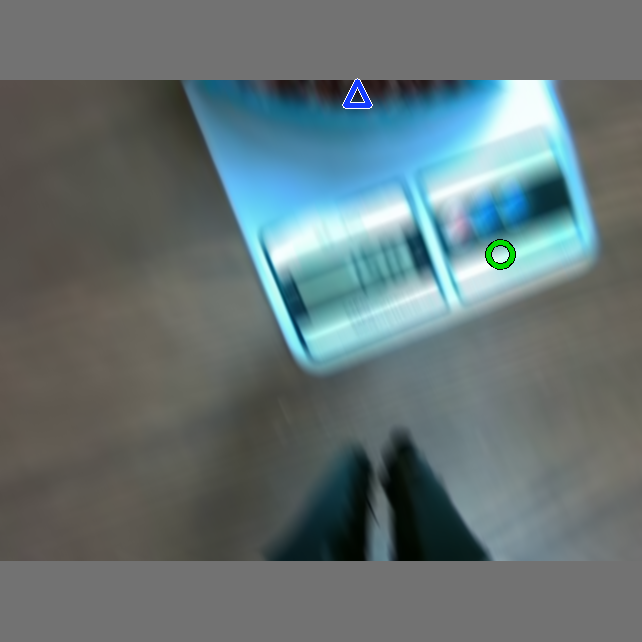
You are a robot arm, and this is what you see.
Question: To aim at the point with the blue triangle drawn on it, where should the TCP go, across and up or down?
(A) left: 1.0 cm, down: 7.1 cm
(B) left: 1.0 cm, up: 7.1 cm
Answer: (B) left: 1.0 cm, up: 7.1 cm

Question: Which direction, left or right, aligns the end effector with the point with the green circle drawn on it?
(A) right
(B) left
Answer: (A) right

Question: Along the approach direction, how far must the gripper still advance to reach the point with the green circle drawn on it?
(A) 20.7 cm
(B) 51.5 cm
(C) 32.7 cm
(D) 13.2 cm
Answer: (D) 13.2 cm

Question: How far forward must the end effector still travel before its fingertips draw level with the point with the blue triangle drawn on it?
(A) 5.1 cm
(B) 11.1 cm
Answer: (B) 11.1 cm

